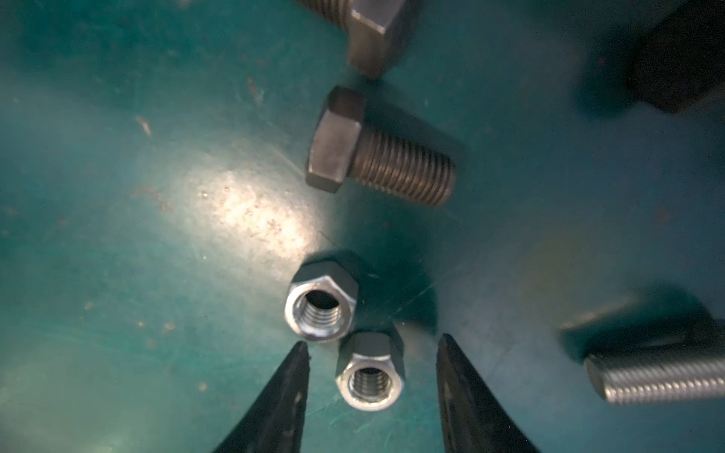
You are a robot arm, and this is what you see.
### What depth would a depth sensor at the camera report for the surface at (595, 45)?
7.4 cm.

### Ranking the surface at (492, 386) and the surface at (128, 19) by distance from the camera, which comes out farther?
The surface at (492, 386).

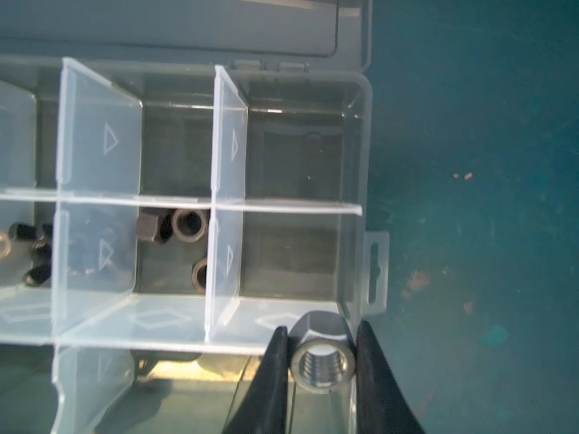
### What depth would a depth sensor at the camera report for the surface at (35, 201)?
18.2 cm.

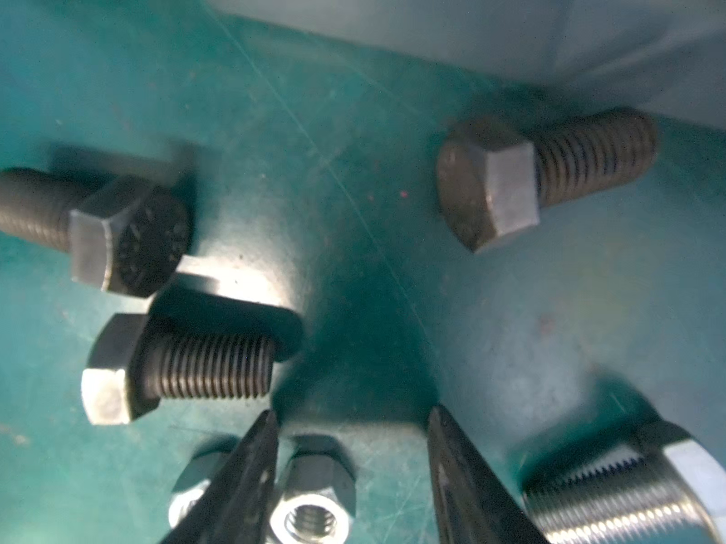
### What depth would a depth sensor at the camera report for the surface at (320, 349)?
9.0 cm.

